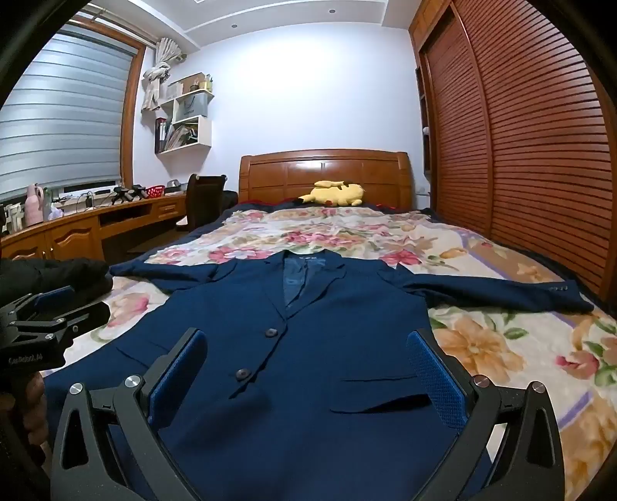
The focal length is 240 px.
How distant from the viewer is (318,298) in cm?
36.4

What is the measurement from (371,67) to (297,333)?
7.322ft

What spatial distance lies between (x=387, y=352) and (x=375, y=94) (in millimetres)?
2069

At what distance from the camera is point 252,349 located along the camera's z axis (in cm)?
24.9

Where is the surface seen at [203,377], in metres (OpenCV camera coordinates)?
(-0.103, 0.124, 0.202)

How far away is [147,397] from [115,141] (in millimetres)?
2246

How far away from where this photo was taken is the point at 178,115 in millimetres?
1707

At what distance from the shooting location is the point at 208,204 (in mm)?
1393

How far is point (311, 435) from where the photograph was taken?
135 millimetres

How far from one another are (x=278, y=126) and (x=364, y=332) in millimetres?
1933

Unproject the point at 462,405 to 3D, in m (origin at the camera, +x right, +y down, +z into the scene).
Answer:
(0.049, 0.048, 0.052)

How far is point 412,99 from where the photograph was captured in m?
1.584

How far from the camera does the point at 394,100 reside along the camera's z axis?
161.4cm

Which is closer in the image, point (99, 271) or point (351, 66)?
point (99, 271)

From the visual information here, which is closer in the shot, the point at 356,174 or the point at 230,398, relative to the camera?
the point at 230,398

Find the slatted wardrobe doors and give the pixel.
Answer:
(540, 154)

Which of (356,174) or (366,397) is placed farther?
(356,174)

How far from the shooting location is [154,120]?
1.680m

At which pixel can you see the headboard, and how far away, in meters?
(324, 174), 1.760 meters

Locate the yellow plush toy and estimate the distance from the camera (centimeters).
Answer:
[336, 195], 160.9 centimeters
